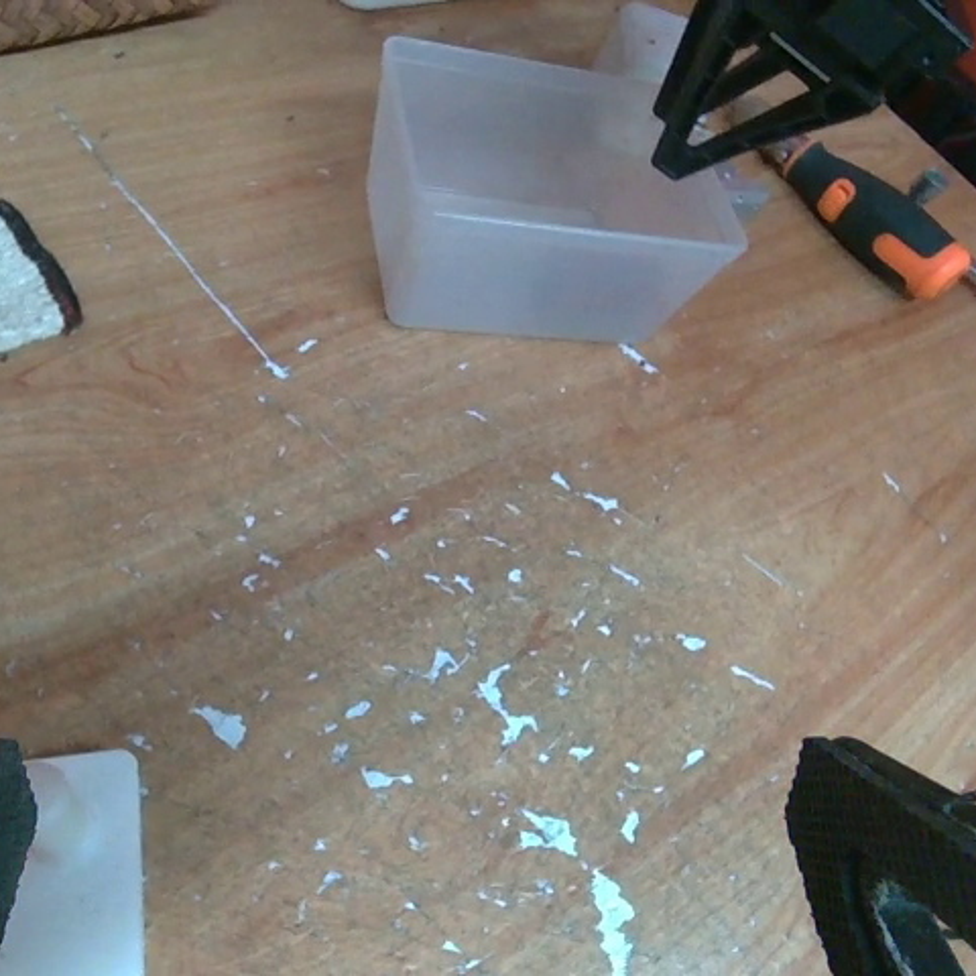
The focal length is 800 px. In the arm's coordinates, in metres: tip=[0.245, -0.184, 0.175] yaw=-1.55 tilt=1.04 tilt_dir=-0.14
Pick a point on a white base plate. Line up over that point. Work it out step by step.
White base plate: at (78, 909)
Where the gripper would land: (268, 906)
Gap right in the picture ≈ -0.051 m
Gap up in the picture ≈ -0.004 m
Picture right, in the arm's axes = (cos(yaw), sin(yaw)) = (cos(-1.55), sin(-1.55)) = (0.021, -1.000)
Picture up, in the arm's axes = (-sin(yaw), cos(yaw)) = (1.000, 0.021)
Move = gap right × picture right + gap up × picture up = -0.051 × (0.021, -1.000) + (-0.004) × (1.000, 0.021) = (-0.005, 0.051) m
New position = tip + move = (0.245, -0.184) + (-0.005, 0.051) = (0.240, -0.133) m
Length of the move = √((-0.005)² + 0.051²) = 0.051 m
Already lined up (within 0.02 m)? 0.051 ≥ 0.02, so no
